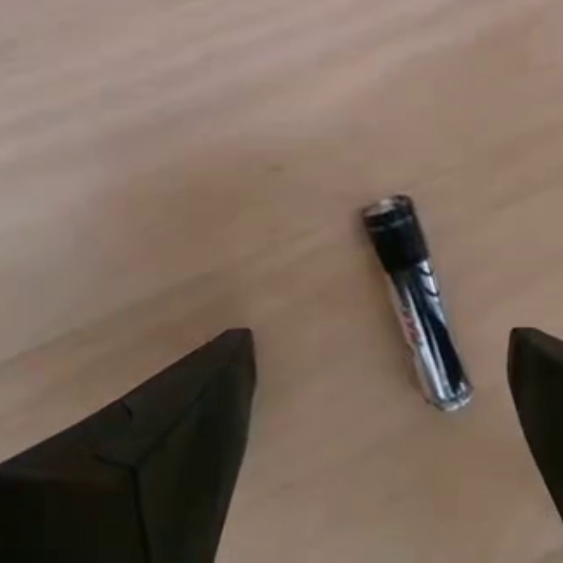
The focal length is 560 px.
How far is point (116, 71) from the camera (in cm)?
9.2
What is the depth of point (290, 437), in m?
0.107
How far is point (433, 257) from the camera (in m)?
0.109
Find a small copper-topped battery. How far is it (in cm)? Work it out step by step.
Location: (388, 217)
Edge pixels: (384, 199), (454, 409)
Apparent size = sqrt((454 - 384)**2 + (409 - 199)**2) = 221 px
Real size ~ 4.4 cm
Distance = focal length * real size / apparent size = 560 * 4.4 / 221 = 11.1 cm
